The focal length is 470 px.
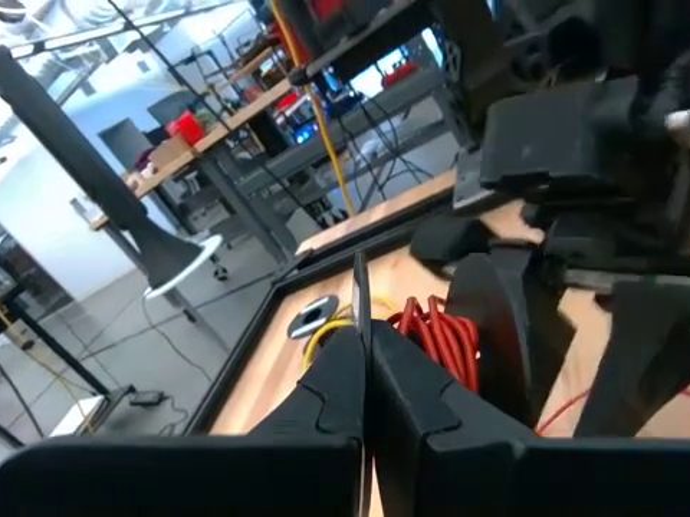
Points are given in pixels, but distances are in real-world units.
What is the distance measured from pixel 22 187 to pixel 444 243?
19.447 feet

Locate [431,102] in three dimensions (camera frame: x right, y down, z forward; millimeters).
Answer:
(377, -680, 2053)

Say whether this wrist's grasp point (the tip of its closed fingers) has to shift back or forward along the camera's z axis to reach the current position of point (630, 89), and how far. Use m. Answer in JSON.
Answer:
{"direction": "forward", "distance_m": 0.039}

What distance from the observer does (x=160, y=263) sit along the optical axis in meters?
1.80

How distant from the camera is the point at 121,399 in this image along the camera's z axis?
101.86 inches

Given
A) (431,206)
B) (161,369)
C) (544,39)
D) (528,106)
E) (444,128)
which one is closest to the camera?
(528,106)

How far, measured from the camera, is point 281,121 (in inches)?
113.21

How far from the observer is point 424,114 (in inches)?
86.33

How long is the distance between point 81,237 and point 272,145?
11.660 feet

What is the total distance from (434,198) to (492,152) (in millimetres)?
430

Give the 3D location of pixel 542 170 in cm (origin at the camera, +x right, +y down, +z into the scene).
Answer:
(6.8, -3.1, 16.4)

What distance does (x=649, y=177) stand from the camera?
169mm

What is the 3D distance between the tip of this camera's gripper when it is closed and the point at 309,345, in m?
0.37

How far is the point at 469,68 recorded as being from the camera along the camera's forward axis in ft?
1.48

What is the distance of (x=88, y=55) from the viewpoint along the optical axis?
15.386 feet

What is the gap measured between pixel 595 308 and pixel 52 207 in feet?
19.23

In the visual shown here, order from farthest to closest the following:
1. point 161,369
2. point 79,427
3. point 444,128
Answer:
point 161,369
point 79,427
point 444,128

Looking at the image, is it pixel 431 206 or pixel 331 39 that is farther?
pixel 331 39

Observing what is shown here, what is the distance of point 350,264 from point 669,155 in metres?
0.47

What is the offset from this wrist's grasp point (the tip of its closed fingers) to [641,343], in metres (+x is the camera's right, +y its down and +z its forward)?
(0.100, 0.010, 0.058)

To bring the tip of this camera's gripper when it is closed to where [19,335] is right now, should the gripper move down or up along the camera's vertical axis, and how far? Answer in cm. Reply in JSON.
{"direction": "down", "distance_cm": 37.8}

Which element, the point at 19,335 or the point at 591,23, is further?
the point at 19,335

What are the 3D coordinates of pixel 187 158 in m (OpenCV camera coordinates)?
(-0.817, -0.517, 2.374)

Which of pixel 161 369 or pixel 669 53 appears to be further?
pixel 161 369

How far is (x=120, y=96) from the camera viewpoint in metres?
4.89

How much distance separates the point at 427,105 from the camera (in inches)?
82.59

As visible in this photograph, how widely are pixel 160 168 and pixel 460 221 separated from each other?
2576 millimetres
